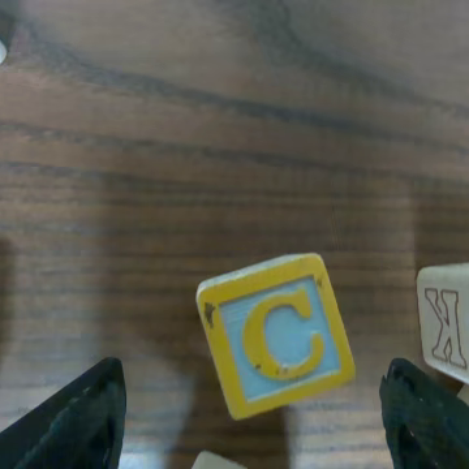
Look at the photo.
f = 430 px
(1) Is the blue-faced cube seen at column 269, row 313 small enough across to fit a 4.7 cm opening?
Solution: yes
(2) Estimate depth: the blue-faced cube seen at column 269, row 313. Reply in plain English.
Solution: Its depth is about 9.2 cm.
